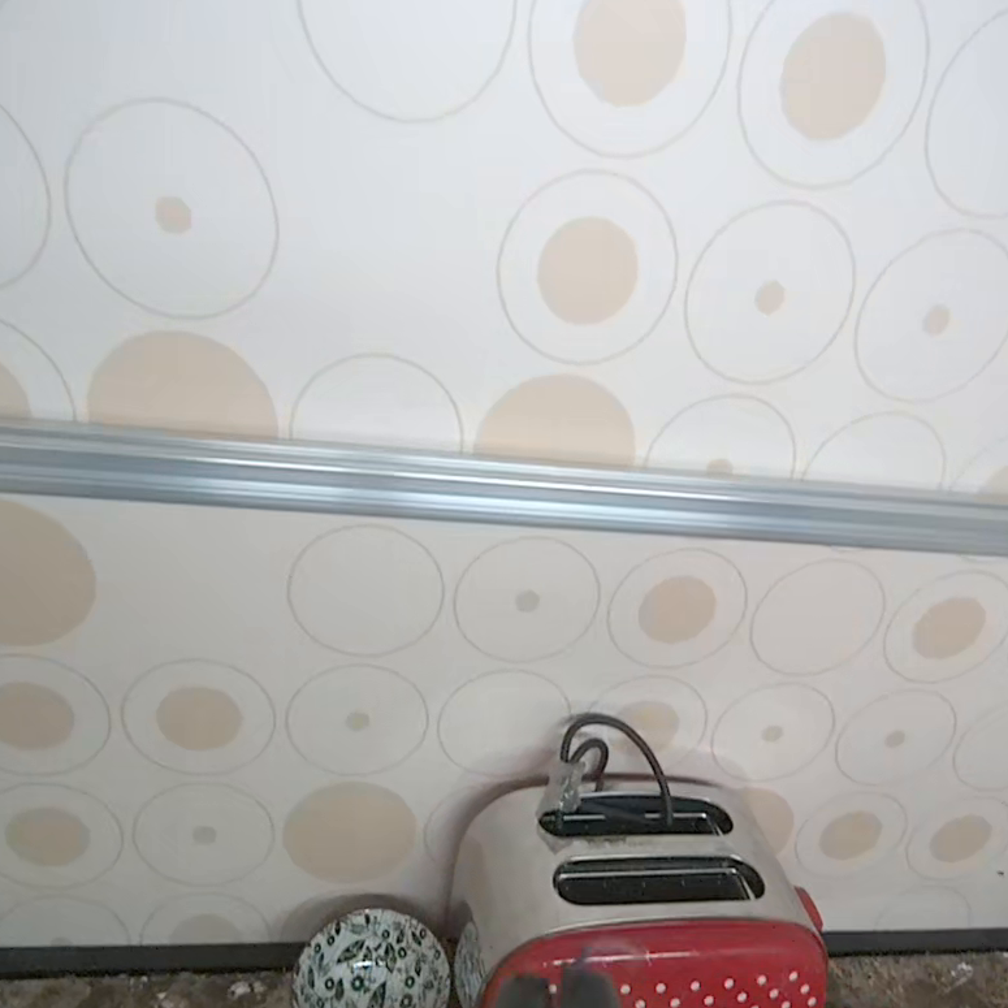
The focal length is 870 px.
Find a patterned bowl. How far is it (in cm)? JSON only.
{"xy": [373, 961], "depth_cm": 70.0}
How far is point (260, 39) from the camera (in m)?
0.421
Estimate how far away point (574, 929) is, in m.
0.559
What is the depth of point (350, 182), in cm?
45.9
